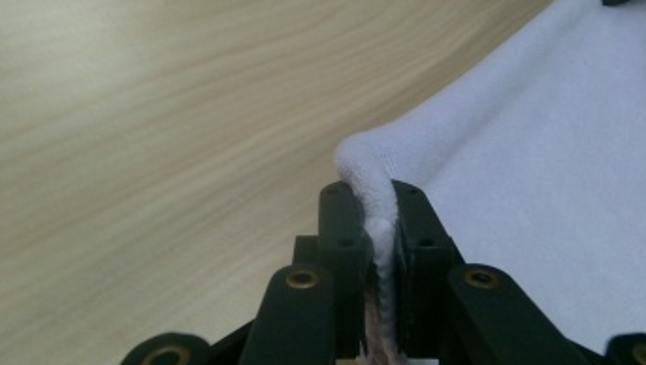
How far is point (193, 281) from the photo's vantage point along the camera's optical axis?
5.97 inches

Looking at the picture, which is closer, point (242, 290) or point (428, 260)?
point (428, 260)

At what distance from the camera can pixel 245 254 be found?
0.16 m

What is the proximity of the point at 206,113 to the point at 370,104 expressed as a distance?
0.09 metres

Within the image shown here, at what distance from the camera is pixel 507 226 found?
0.626ft

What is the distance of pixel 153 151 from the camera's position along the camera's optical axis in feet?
0.59

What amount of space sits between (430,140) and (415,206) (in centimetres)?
9.4

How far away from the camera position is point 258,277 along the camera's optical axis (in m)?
0.16

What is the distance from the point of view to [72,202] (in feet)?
0.51

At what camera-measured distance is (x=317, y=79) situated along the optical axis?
0.767ft

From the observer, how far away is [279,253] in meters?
0.17

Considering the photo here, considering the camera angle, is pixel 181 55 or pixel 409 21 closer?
pixel 181 55

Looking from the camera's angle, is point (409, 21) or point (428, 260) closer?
point (428, 260)

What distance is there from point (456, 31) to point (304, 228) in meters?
0.22

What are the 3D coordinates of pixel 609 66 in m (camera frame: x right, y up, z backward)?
(0.192, 0.078, -0.270)

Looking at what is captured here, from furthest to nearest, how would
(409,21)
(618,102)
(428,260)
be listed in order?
1. (409,21)
2. (618,102)
3. (428,260)

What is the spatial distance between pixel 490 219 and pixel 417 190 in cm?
10.2

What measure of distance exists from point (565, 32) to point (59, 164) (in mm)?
299

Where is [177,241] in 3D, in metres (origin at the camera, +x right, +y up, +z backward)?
(-0.056, -0.023, -0.158)

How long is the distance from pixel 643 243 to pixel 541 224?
6.2cm

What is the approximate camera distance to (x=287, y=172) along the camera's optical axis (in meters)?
0.19

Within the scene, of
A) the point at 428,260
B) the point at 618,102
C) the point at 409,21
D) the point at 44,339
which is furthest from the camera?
the point at 409,21

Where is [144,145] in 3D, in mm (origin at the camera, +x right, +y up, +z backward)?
(-78, 16, -179)
